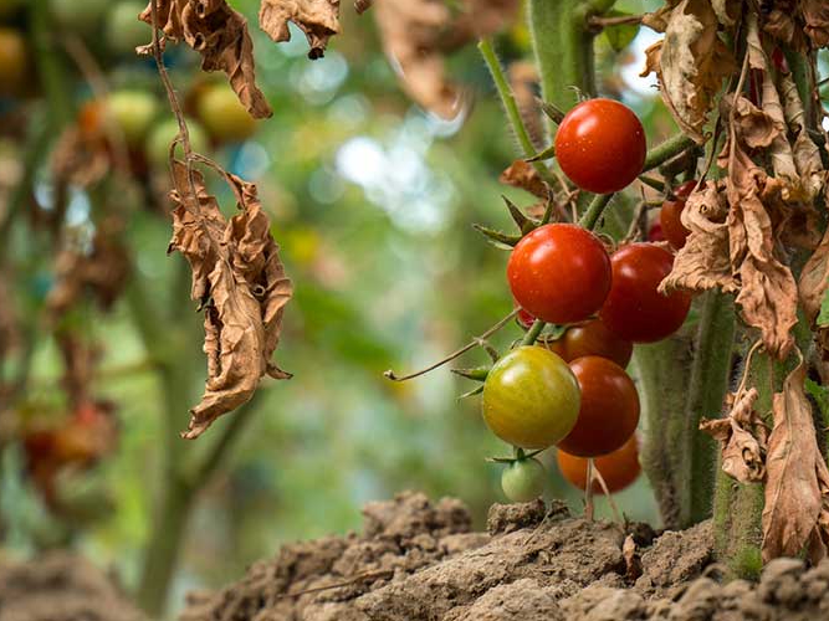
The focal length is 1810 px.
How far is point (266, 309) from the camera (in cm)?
57.4
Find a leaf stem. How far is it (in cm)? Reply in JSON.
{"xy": [511, 106], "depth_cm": 65.8}
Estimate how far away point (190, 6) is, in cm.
56.6
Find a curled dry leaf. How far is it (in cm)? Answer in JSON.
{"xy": [230, 290], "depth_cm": 57.1}
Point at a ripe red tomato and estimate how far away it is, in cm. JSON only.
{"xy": [559, 273], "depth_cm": 56.1}
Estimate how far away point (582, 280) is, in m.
0.562
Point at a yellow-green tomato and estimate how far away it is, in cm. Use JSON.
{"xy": [531, 398], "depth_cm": 56.2}
